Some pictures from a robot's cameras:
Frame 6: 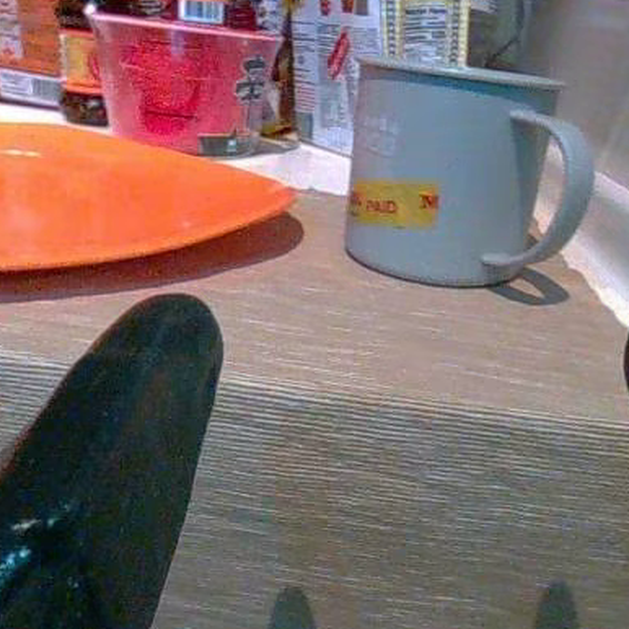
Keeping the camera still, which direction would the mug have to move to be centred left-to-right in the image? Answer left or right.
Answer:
Left.
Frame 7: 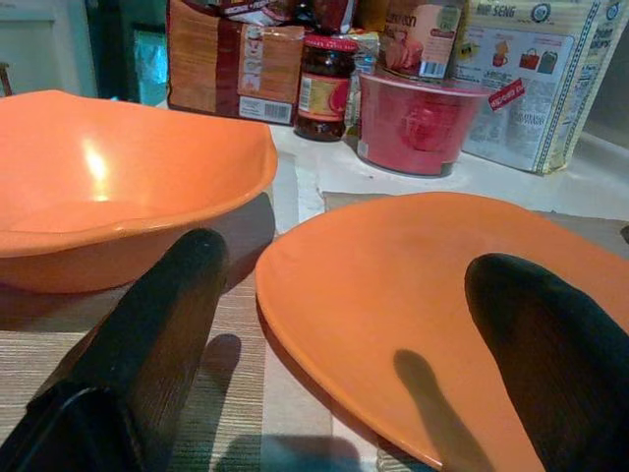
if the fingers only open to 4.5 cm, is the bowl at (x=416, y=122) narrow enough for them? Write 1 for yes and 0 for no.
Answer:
0
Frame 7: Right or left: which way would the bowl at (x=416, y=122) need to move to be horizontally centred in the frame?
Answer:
Left.
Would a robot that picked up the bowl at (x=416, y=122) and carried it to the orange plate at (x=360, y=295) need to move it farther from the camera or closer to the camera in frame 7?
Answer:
Closer.
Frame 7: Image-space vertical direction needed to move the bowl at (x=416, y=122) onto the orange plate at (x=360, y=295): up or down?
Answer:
Down.
